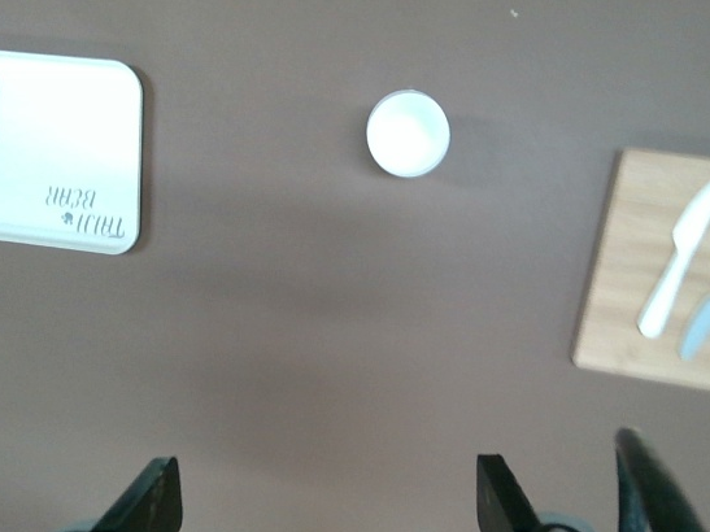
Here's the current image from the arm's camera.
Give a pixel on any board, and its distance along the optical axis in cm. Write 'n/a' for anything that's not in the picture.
x=683, y=278, 52 centimeters
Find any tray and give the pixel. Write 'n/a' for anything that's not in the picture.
x=40, y=148
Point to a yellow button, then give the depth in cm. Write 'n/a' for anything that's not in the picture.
n/a
